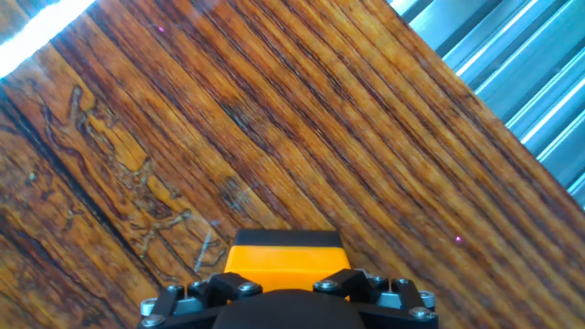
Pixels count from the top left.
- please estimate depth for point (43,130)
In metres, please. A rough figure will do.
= 0.32
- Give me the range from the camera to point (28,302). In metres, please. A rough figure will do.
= 0.32
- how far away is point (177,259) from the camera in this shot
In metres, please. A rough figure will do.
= 0.32
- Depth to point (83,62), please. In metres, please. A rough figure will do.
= 0.32
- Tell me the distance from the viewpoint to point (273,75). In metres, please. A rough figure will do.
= 0.33
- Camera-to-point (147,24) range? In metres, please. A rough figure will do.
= 0.32
